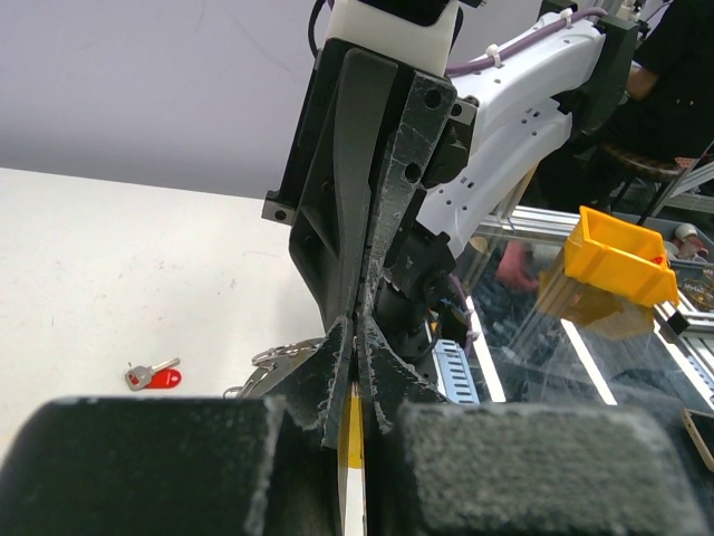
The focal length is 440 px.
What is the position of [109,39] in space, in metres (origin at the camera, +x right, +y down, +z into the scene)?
(-0.342, -0.322, 0.598)

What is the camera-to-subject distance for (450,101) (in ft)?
0.622

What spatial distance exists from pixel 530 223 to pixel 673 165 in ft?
4.448

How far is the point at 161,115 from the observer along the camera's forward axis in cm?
67.1

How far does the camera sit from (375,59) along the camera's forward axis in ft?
0.591

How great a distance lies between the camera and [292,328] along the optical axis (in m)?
0.526

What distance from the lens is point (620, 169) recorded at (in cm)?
182.8

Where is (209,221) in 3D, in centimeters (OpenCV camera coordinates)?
(-21.9, -7.5, 64.4)

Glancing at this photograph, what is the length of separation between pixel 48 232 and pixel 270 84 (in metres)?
0.368

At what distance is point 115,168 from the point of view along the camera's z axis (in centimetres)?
71.8

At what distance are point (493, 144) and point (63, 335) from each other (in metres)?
0.500

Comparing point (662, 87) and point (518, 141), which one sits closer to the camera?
point (518, 141)

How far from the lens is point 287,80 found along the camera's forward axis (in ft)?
2.145

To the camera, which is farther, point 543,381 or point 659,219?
point 659,219

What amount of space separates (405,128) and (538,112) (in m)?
0.339

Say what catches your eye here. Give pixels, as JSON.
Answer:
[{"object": "yellow-tagged key", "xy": [353, 436]}]

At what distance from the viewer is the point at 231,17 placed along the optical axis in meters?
0.594

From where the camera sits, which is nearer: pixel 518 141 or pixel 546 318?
pixel 518 141
